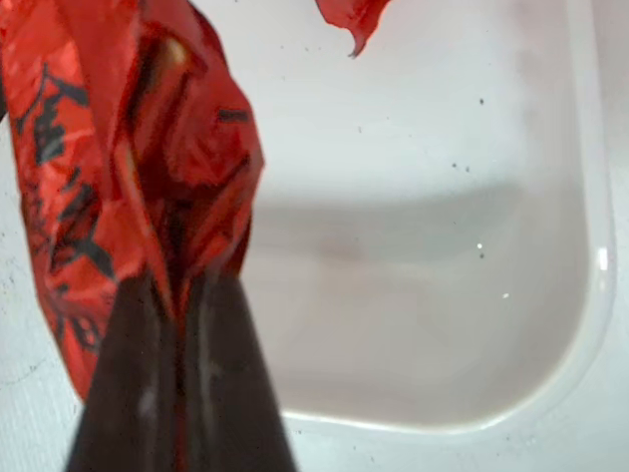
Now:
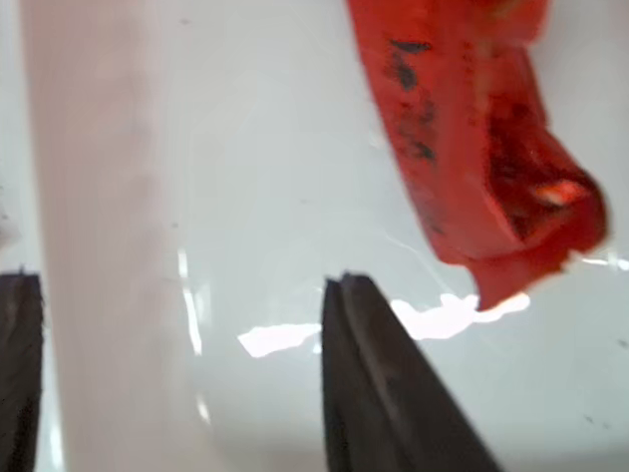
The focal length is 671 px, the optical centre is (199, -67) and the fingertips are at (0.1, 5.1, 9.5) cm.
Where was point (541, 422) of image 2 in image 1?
[415, 167]
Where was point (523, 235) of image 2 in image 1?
out of view
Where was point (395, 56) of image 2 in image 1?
out of view
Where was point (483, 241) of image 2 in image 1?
out of view
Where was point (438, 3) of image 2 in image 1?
out of view
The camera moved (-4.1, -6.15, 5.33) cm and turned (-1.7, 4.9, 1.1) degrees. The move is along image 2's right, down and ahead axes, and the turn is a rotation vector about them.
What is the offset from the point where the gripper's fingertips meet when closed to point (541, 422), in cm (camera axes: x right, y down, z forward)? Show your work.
Match in image 1: (415, 167)
Lens distortion: small
Corrected for the turn = (415, 167) rotated by (1.7, -4.9, -1.1) degrees = (356, 136)
Parallax in y = 136 - 422 = -286 px
Pixels from centre = 136 - (-67) = 203 px
Depth = (focal length * move down - pixels from centre * move ahead) / parallax = (671 * (-6.15) - 203 * 5.33) / (-286) = (-4126.65 - 1081.99) / (-286) = -5208.64 / (-286) = 18.2 cm
Right of the camera: about 9.3 cm
Down from the camera: about 12.4 cm
From the fingertips = (right, down, depth) - fingertips = (9.3, 12.4, 18.2) - (0.1, 5.1, 9.5) = (9.2, 7.3, 8.7) cm
Between the fingers? no
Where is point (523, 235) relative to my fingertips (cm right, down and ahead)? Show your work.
Match in image 1: out of view, so can't triangulate
Depth by eye: about 15.7 cm
Right of the camera: about 7.6 cm
Down from the camera: about 6.6 cm
From the fingertips = (right, down, depth) - fingertips = (7.6, 6.6, 15.7) - (0.1, 5.1, 9.5) = (7.5, 1.5, 6.2) cm
Between the fingers? no
